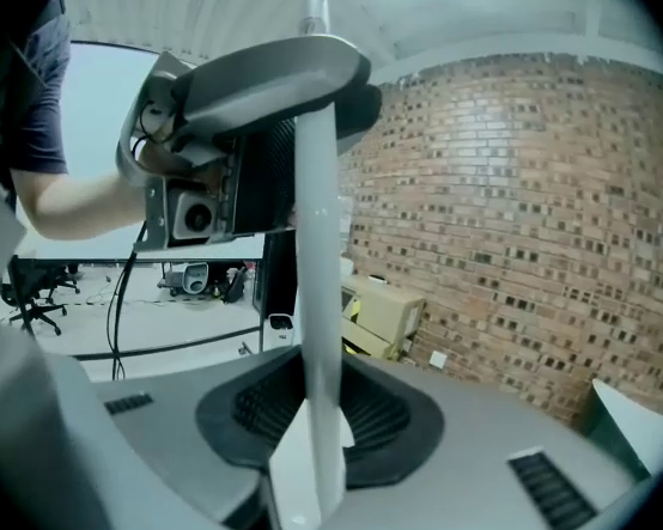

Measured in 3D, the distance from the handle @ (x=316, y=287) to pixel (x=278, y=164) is 9 cm.
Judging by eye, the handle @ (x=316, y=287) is 8 cm from the camera.
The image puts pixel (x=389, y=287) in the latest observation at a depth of 115 cm.
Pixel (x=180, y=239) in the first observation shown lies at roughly 9 cm from the camera.
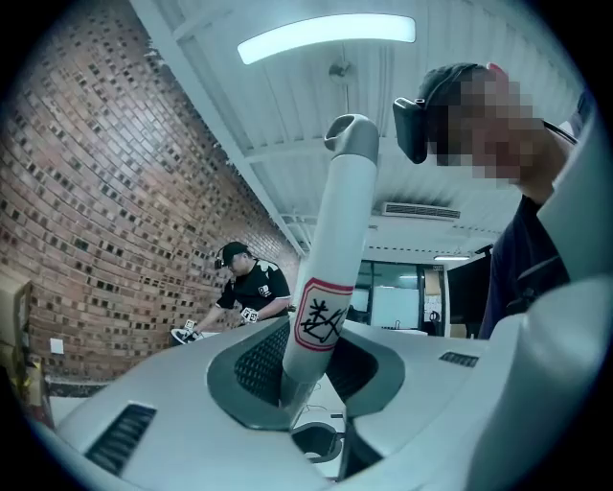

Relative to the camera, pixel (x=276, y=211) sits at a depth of 275 cm.
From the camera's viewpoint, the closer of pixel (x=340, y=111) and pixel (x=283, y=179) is pixel (x=340, y=111).
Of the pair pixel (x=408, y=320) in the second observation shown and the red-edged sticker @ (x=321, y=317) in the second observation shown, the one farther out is pixel (x=408, y=320) in the second observation shown.
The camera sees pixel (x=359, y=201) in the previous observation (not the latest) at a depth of 142 cm.
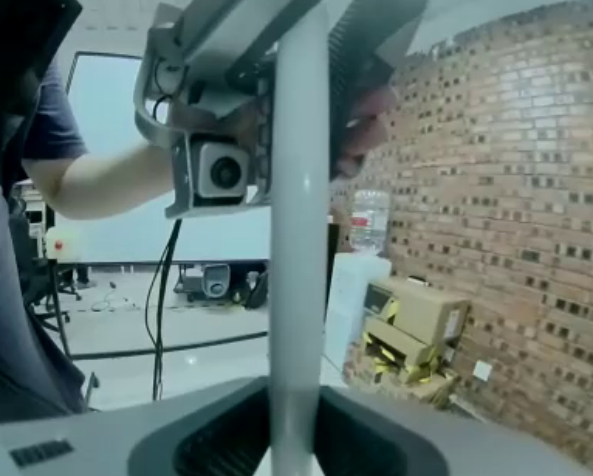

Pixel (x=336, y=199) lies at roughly 232 cm from the camera.
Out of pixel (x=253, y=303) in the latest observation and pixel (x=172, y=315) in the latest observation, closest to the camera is pixel (x=172, y=315) in the latest observation.
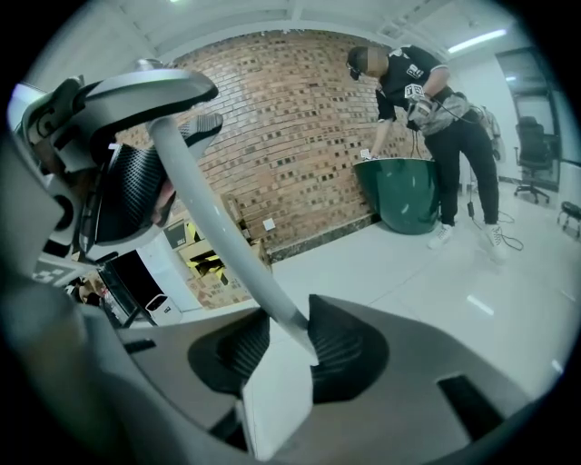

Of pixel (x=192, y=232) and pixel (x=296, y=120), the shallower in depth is pixel (x=192, y=232).
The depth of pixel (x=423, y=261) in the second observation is 395 cm.
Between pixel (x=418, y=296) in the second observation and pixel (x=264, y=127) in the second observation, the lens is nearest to pixel (x=264, y=127) in the second observation.
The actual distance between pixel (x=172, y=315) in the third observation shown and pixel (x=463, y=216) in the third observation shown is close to 259 cm.
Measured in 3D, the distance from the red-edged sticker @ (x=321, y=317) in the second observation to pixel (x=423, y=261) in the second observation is 571 cm.
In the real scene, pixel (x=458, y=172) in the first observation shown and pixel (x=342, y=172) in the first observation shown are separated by 98 cm, point to point.
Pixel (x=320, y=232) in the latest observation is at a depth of 133 cm.
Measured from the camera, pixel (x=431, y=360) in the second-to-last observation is 105 cm away.
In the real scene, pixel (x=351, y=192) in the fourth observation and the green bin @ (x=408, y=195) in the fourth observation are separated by 57 cm, point to point.
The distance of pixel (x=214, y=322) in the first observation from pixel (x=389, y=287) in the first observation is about 164 cm.
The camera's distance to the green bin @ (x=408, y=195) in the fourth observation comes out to 76 cm.
